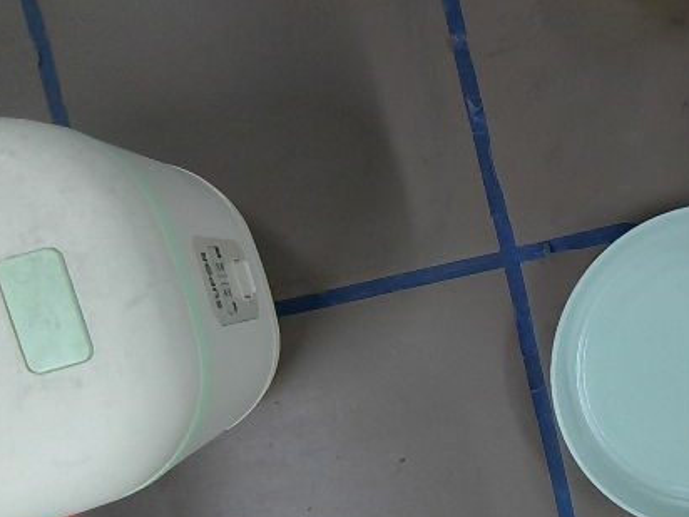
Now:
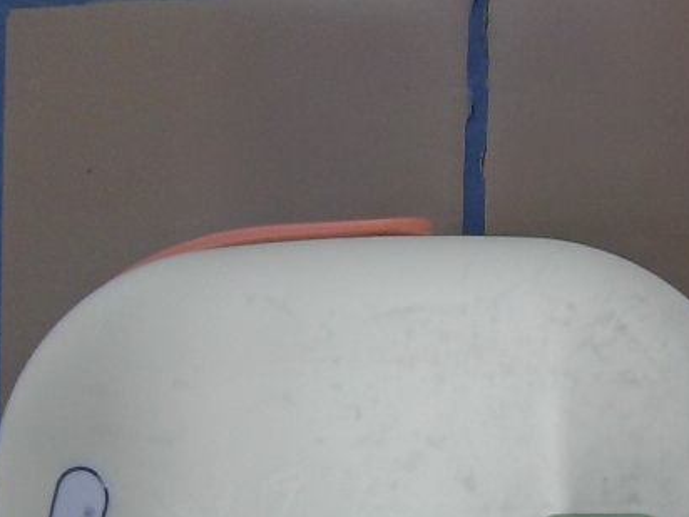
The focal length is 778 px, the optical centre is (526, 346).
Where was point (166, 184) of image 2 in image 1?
out of view
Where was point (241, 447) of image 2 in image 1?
out of view
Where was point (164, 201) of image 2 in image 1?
out of view
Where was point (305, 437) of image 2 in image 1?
out of view
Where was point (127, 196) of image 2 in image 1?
out of view
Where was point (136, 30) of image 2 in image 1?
out of view
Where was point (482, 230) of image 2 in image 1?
hidden
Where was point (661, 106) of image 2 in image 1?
[176, 25]
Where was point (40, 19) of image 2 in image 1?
out of view
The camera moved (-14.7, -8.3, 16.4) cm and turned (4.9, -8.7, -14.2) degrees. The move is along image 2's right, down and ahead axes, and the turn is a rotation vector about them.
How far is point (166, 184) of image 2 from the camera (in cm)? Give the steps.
Match in image 1: out of view, so can't triangulate
Depth ≈ 37.5 cm
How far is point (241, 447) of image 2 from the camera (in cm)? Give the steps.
Match in image 1: out of view, so can't triangulate
Depth ≈ 16.6 cm
